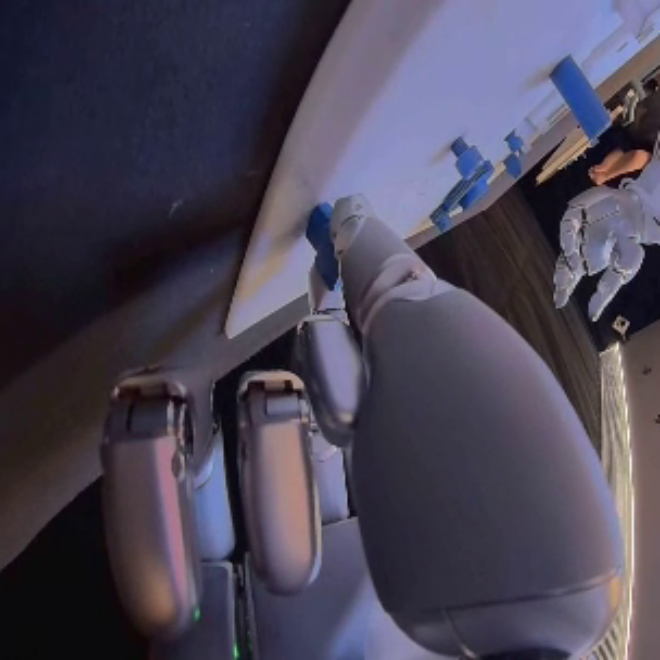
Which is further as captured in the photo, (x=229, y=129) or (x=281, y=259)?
(x=281, y=259)

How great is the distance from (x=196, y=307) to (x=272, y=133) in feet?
0.270

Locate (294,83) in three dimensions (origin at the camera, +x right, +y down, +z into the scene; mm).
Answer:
(-13, -57, 74)

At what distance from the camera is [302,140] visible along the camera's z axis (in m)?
0.087

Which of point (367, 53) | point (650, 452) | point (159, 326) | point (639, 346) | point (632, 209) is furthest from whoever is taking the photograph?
point (639, 346)

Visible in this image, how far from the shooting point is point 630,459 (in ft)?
3.791

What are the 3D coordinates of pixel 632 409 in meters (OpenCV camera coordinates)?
(2.320, 0.495, 1.411)

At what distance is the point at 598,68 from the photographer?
139mm

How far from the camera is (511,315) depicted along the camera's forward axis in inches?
43.01

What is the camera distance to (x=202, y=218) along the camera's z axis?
0.316ft

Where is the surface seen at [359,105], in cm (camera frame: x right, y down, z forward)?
(0.7, -5.4, 7.8)

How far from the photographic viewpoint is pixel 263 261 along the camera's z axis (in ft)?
0.456

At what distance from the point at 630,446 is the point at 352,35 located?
2.429 meters

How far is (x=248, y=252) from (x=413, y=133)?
0.082 metres

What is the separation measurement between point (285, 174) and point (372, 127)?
0.032 meters

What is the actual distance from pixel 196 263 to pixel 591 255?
16.42 inches

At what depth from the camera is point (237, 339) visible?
219 millimetres

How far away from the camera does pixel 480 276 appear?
1.041m

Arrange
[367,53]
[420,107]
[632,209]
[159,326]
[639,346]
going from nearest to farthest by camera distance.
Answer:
[367,53], [420,107], [159,326], [632,209], [639,346]

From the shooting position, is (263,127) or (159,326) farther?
(159,326)

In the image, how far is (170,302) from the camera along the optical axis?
4.75 inches

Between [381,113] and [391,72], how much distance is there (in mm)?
16

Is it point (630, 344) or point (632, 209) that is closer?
point (632, 209)
